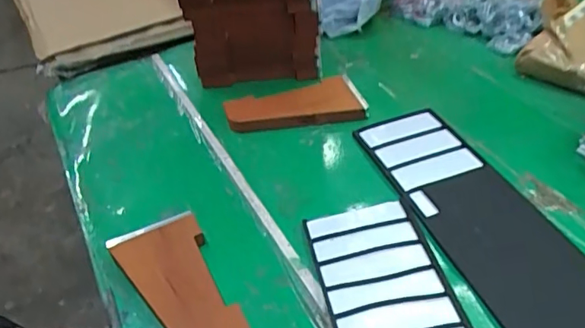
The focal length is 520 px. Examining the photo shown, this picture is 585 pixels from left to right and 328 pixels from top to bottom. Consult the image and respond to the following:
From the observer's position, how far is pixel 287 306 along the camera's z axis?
415 millimetres

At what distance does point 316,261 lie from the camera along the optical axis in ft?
1.446

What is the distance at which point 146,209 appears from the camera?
512 millimetres

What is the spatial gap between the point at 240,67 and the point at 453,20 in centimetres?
32.4

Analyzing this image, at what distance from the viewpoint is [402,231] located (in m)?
0.455

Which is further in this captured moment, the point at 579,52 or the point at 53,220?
the point at 53,220

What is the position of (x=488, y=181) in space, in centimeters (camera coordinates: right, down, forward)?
(18.5, 1.6, 48.9)

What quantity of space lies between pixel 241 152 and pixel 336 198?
128mm

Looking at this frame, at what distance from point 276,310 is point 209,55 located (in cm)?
37.1

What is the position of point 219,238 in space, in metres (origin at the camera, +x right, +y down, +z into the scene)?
(-0.067, 0.069, 0.479)

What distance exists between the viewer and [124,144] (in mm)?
604

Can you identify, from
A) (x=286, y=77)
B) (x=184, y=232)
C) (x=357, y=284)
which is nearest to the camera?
(x=357, y=284)

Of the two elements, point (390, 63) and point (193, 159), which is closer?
point (193, 159)

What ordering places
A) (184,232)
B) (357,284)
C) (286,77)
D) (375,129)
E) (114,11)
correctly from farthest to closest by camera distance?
1. (114,11)
2. (286,77)
3. (375,129)
4. (184,232)
5. (357,284)

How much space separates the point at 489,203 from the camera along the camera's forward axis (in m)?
0.457

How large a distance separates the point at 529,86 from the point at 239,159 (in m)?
0.359

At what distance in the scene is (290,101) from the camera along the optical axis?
2.002ft

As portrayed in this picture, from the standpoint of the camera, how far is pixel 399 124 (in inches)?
22.88

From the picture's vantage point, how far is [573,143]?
532 mm

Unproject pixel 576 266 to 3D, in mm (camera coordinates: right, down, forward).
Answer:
(228, 82, 412)

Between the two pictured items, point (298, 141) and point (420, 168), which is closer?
point (420, 168)

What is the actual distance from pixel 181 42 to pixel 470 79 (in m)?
0.409

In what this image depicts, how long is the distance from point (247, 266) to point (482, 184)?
9.13 inches
